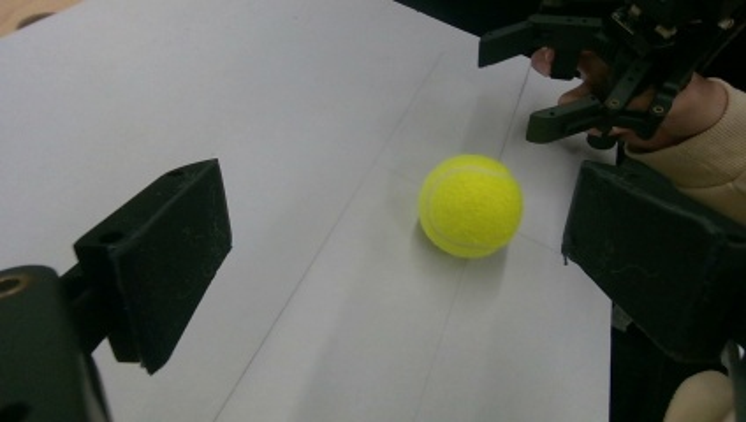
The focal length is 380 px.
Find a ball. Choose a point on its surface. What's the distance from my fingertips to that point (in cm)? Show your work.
Where the fingertips would meet: at (389, 194), depth ≈ 10.8 cm
Ball: at (470, 206), depth ≈ 21.9 cm
Forward = object depth − fingertip depth = 21.9 − 10.8 = 11.1 cm
Right of the fingertips ≈ 5.1 cm
Down from the fingertips ≈ 0.2 cm
Straight-line distance = √(forward² + right² + down²) = √(11.1² + 5.1² + 0.2²) = 12.2 cm
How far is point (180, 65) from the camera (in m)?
0.315
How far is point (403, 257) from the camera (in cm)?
25.7
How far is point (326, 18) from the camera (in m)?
0.405
